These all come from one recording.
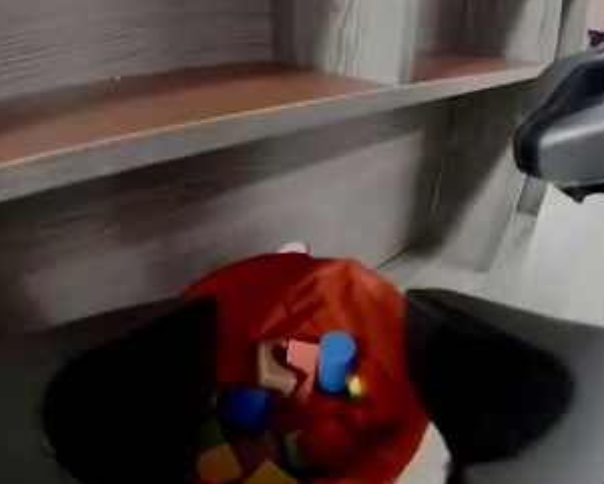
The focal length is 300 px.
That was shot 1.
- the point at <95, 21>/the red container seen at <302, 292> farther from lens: the red container seen at <302, 292>
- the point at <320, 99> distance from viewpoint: 11 cm
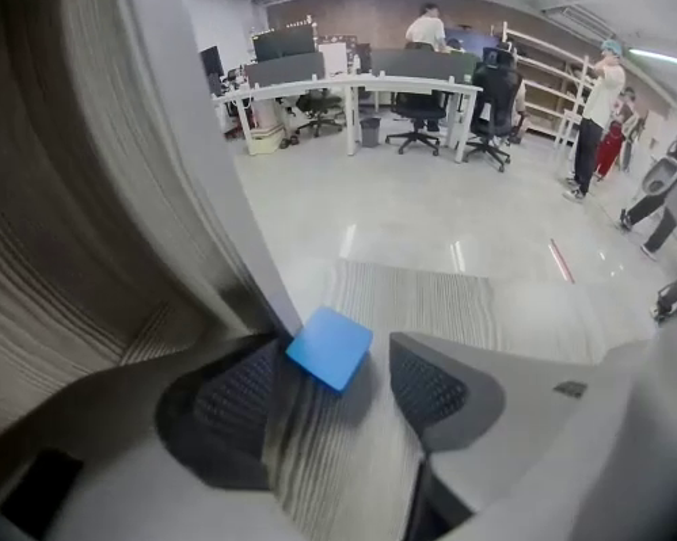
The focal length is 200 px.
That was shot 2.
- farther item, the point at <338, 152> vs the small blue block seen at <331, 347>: the point at <338, 152>
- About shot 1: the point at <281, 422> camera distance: 28 cm
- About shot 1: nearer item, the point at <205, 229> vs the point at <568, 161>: the point at <568, 161>
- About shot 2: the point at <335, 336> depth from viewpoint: 10 cm
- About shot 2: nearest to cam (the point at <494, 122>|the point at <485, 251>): the point at <485, 251>
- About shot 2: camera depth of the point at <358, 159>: 147 cm
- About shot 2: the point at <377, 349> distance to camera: 12 cm
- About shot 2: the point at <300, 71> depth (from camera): 119 cm
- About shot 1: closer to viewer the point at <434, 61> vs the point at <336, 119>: the point at <336, 119>
